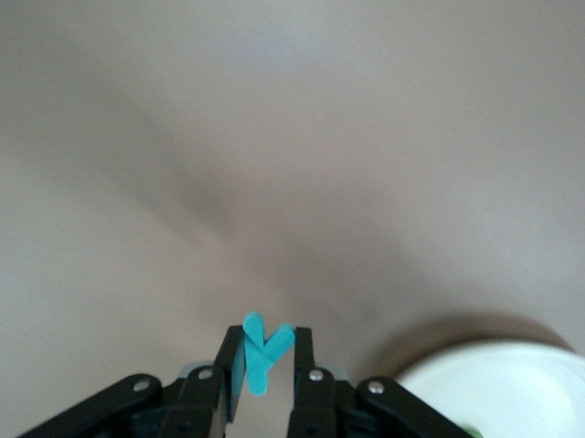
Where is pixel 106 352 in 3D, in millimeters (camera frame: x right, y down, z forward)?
(-150, 106, 280)

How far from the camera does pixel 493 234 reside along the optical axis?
0.775ft

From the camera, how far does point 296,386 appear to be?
0.393ft

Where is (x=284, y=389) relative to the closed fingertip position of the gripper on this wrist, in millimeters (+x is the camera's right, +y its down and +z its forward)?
(3, 75, 117)

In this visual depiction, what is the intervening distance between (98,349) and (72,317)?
3.3cm

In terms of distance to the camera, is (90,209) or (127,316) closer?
(90,209)

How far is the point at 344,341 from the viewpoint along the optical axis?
26.5 centimetres

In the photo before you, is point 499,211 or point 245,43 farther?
point 499,211

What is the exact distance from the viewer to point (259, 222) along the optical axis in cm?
24.2

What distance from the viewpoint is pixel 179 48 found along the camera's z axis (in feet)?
0.701

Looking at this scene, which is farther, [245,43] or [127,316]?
[127,316]

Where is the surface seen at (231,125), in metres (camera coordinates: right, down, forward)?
(-0.040, -0.061, 0.225)

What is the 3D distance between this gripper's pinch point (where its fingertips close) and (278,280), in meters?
0.092

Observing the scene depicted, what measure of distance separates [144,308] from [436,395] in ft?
0.758

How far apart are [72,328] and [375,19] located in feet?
1.010

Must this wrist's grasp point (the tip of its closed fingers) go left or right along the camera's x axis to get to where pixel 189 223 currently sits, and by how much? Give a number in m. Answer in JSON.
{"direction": "left", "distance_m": 0.062}

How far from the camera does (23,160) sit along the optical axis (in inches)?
9.39

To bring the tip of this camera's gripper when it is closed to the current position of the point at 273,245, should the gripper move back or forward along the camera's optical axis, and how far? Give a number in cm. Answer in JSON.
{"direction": "forward", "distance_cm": 8.3}

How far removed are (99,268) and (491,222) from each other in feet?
0.913

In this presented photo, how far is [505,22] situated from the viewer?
0.201 m

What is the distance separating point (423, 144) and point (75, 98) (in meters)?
0.224

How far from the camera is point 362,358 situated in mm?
269

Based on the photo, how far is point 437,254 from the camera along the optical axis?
0.794 feet

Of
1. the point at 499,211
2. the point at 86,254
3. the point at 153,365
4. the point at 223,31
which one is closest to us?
the point at 223,31

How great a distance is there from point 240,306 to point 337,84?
16.7 cm

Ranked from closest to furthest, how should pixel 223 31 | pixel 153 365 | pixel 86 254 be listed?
pixel 223 31, pixel 86 254, pixel 153 365

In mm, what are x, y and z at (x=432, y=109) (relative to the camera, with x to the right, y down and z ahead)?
(85, -69, 216)
